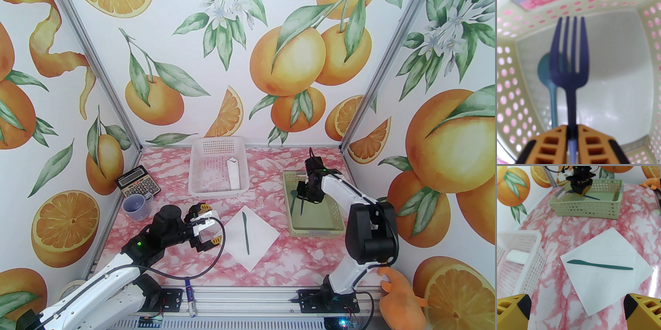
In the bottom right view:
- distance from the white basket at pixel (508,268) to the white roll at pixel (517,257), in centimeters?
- around 7.9 cm
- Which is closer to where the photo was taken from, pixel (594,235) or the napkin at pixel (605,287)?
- the napkin at pixel (605,287)
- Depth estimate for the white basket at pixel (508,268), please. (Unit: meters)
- around 0.379 m
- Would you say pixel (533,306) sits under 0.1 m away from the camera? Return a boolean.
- false
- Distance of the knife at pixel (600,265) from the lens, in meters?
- around 0.285 m
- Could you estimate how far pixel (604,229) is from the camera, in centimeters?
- around 35.3 cm
